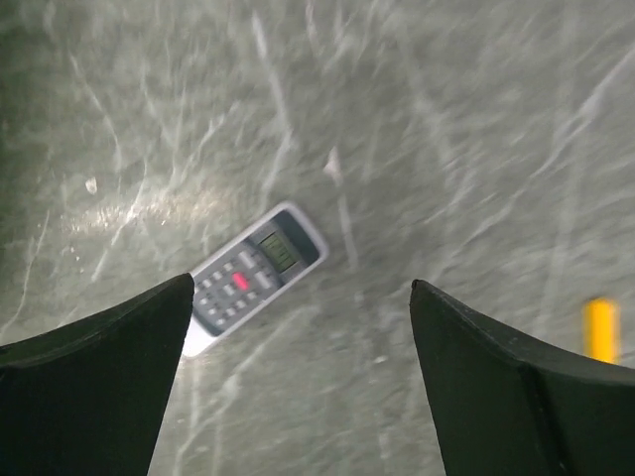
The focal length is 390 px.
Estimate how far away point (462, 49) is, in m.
0.310
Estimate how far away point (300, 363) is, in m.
0.310
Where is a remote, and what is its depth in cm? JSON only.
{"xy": [274, 253], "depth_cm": 28.5}
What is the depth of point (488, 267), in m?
0.328
